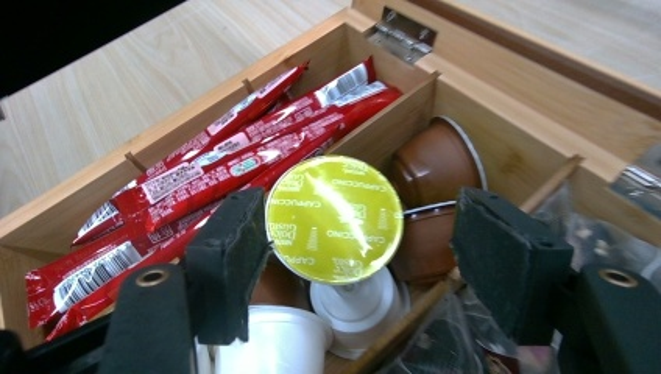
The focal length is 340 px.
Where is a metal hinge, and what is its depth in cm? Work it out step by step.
Pixel: (407, 38)
Endpoints: (394, 55), (412, 20)
Apparent span = √((412 - 394)² + (55 - 20)²) = 39 px
True span ≈ 2.0 cm
Depth = focal length · true span / apparent span = 340 · 2.0 / 39 = 17.4 cm
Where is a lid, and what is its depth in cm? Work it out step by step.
Pixel: (334, 206)
Endpoints: (335, 156), (335, 282)
Apparent span = 282 - 156 = 126 px
True span ≈ 5.1 cm
Depth = focal length · true span / apparent span = 340 · 5.1 / 126 = 13.8 cm
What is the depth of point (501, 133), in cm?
14.6
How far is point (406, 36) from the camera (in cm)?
17.9
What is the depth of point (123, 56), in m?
0.35
